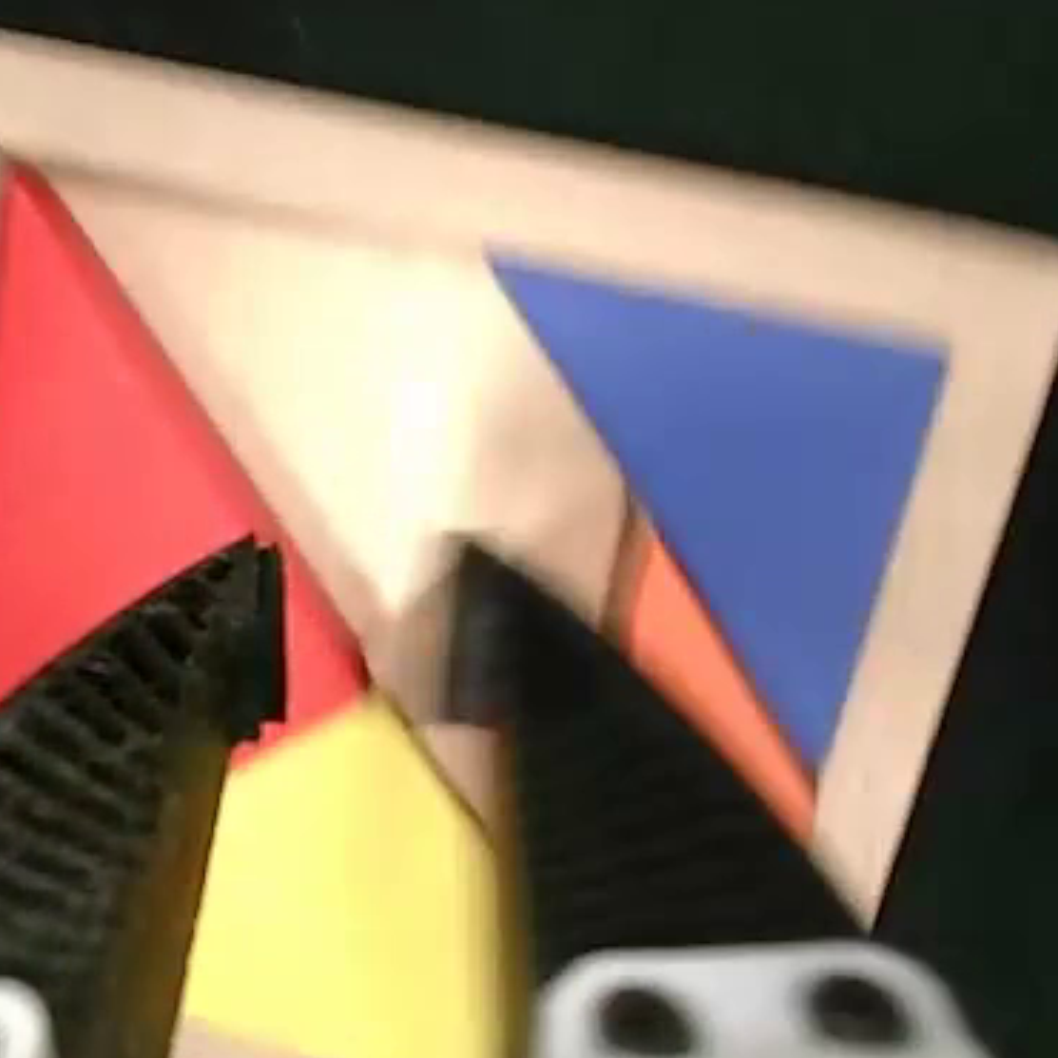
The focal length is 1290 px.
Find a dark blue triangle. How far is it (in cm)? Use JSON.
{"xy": [731, 414], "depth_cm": 15.0}
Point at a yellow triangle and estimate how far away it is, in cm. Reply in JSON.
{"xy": [323, 882], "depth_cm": 16.6}
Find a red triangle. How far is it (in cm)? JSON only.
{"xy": [81, 457], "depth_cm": 15.6}
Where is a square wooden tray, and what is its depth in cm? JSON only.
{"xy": [474, 172], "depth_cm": 14.7}
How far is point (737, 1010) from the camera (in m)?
0.076
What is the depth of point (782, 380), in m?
0.148
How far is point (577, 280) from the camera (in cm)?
14.8
